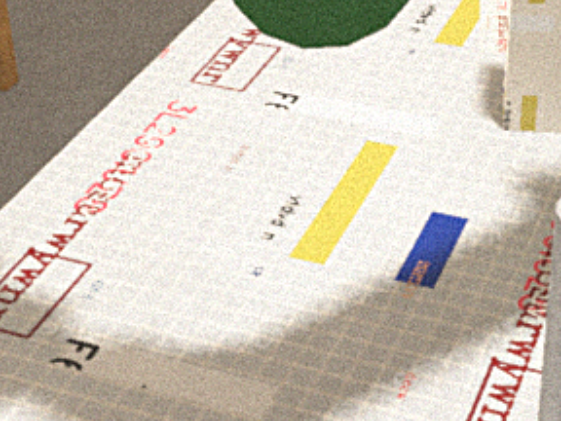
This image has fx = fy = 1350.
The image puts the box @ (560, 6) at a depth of 98.7 centimeters.
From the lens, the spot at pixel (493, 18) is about 121.2 centimeters away.
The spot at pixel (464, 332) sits 86.0 centimeters from the camera.
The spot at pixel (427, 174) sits 100.9 centimeters from the camera.
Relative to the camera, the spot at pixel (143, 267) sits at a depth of 92.8 centimeters.
